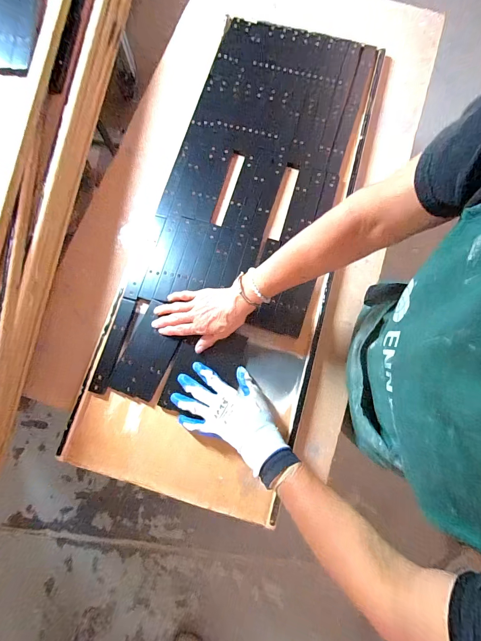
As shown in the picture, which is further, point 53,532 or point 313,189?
point 53,532

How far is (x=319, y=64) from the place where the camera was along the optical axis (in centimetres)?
71.5

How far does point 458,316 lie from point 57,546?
1.685 m

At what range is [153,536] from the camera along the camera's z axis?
1.250 metres

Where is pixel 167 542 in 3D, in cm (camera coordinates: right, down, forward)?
(-31.4, 95.8, 127.3)

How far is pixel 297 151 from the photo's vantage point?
663 mm

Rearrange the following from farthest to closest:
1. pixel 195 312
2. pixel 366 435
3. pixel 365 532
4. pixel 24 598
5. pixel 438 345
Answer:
pixel 24 598 > pixel 195 312 > pixel 366 435 > pixel 365 532 > pixel 438 345

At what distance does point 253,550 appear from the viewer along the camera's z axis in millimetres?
1282

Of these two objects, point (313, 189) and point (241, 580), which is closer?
point (313, 189)

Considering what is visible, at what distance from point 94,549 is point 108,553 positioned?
59 mm

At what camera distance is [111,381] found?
562 millimetres

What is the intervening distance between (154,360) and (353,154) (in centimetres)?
61.9

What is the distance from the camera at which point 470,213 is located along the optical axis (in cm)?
23.0

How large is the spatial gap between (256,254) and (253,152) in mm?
254

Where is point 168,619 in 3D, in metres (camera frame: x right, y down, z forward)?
(-0.298, 1.234, 1.214)

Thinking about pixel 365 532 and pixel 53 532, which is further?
pixel 53 532

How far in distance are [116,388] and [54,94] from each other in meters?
0.580

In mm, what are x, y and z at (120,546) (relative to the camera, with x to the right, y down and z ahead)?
(-503, 951, 1237)

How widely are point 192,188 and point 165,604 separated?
159.2cm

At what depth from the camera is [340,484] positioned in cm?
133.6

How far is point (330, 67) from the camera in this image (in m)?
0.714

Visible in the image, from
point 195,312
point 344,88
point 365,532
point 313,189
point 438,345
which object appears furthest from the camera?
point 344,88

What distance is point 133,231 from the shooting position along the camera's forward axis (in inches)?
25.41
